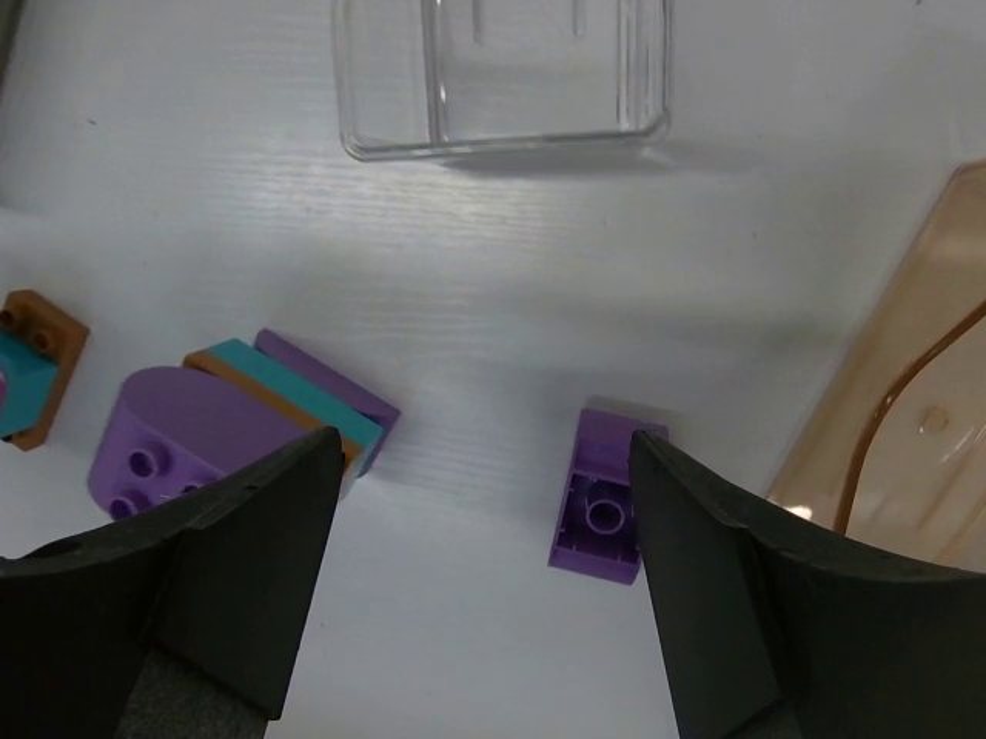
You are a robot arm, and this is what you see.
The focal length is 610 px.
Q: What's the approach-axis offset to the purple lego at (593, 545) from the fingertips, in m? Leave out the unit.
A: 0.008
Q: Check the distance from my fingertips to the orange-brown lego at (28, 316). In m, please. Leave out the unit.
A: 0.211
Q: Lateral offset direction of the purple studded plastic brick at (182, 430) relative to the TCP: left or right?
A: left
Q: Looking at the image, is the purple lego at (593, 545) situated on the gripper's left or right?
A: right
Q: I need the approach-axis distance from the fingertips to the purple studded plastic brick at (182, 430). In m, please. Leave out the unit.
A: 0.007
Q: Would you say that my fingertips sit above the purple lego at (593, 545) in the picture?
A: yes
